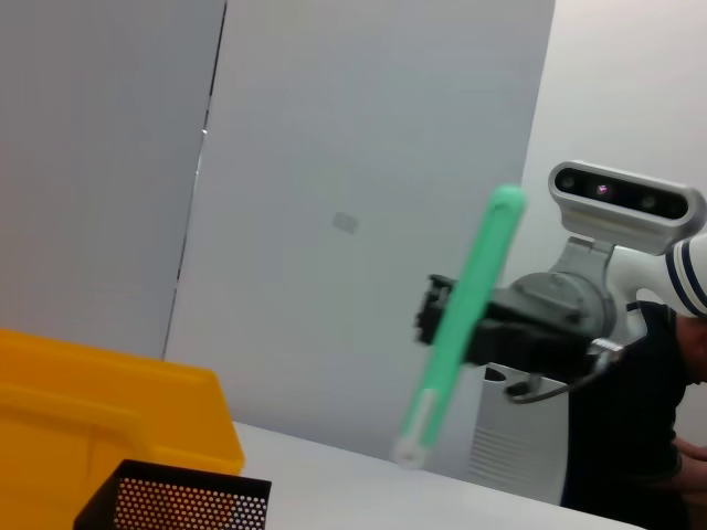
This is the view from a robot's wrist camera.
Check whether the distance from the camera to pixel x=261, y=84 is below 600 millimetres. Answer yes or no. Answer: no
Tell me if pixel x=212, y=513 is nearer to the camera than 190 millimetres. Answer yes or no. Answer: no
Report the depth value at pixel x=637, y=83. I need it in millimetres. Answer: 1969
If you measured from the camera, would pixel x=270, y=44 or pixel x=494, y=493 be closer? Answer: pixel x=494, y=493
Along the viewing direction, how far away is pixel x=401, y=182? I need it in millimetres. Answer: 835
What distance is pixel x=212, y=431 from the camera at? I need it in millimetres. Answer: 492
